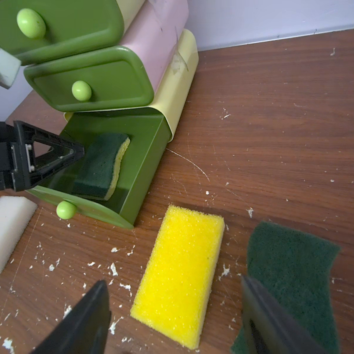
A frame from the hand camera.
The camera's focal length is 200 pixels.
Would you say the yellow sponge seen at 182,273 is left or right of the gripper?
Right.
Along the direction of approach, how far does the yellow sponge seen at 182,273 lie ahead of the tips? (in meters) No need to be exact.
0.08 meters.
